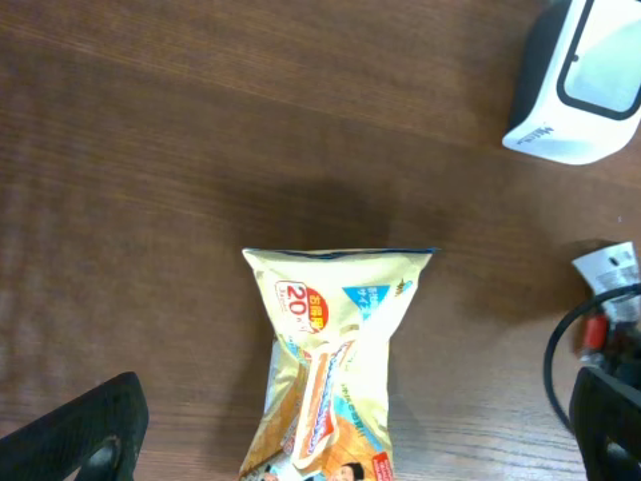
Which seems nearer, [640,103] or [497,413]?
[640,103]

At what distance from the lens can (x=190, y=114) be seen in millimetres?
339

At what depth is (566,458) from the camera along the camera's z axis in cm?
37.7

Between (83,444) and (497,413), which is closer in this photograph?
(83,444)

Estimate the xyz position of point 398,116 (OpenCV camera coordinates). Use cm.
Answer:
(6.6, -10.3, 35.7)

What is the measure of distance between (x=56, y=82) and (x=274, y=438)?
29.8cm

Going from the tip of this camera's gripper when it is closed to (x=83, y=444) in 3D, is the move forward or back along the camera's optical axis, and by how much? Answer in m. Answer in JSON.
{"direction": "back", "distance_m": 0.017}

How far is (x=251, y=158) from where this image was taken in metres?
0.34

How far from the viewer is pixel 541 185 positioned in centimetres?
37.2

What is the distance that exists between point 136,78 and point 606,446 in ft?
1.17

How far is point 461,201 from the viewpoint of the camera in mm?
364

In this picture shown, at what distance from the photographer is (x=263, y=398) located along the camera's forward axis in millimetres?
346

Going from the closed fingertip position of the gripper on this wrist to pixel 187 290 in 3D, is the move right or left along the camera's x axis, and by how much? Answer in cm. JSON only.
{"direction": "left", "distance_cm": 10.8}

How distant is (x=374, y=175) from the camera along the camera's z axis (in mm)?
355

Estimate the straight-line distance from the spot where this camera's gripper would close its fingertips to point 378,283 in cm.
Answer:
20.1

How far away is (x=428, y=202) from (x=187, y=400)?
0.809 feet

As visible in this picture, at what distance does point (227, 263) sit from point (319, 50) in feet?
0.61

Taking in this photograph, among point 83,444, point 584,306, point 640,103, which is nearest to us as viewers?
point 83,444

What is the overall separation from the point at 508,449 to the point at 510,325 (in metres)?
0.11

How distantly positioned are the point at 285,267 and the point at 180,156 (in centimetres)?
13.0

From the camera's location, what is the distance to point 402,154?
35.8 cm

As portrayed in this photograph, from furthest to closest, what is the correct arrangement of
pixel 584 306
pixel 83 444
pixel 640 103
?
pixel 584 306 → pixel 640 103 → pixel 83 444

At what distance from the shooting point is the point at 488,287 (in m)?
0.37

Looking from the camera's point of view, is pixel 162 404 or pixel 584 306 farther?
pixel 584 306

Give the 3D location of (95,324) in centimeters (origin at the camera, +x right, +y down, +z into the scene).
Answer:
(-16.4, 6.1, 33.3)

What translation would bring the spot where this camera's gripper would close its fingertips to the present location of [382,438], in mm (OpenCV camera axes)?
(40, 119, 236)

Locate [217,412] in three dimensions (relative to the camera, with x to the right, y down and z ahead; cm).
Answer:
(-7.9, 13.3, 34.2)
